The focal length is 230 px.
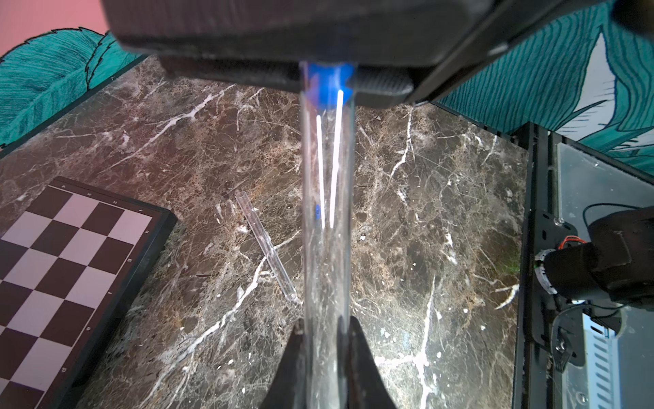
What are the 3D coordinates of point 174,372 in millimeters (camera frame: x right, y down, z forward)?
(-153, 170, 239)

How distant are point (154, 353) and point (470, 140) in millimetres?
572

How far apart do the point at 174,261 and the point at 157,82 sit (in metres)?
0.303

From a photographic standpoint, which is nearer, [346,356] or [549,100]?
[346,356]

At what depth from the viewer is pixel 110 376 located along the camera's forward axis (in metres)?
0.231

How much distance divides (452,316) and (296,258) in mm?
218

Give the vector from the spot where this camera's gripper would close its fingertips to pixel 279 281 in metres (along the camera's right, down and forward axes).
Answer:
(-0.054, 0.047, 0.195)

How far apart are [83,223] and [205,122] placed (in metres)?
0.202

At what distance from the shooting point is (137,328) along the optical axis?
251mm

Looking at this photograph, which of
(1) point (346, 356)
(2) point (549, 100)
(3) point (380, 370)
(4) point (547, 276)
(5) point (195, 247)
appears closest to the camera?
(1) point (346, 356)

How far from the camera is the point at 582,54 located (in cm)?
38.1

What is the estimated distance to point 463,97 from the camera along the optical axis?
0.518m

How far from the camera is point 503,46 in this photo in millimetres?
62

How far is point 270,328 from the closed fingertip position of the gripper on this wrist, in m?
0.204

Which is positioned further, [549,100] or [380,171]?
[549,100]

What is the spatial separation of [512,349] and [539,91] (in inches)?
17.54

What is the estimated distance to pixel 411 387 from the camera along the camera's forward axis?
0.263m

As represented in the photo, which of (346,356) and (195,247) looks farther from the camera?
(195,247)

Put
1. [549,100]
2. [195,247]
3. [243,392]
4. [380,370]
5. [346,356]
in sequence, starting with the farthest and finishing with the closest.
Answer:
[549,100] > [195,247] > [380,370] > [243,392] > [346,356]

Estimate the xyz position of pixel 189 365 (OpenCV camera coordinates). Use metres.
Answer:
(-0.140, 0.166, 0.243)

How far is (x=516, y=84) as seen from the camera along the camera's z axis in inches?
17.87

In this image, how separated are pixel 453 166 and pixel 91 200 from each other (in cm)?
53.2

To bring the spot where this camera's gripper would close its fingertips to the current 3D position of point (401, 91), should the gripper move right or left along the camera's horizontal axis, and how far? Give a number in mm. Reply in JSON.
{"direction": "right", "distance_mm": 26}

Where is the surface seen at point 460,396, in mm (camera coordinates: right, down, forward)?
(161, 216, 265)

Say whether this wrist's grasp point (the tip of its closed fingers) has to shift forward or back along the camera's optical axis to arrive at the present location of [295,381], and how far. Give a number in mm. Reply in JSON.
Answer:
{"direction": "back", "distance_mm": 37}

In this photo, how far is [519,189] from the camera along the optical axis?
1.349ft

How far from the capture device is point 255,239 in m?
0.309
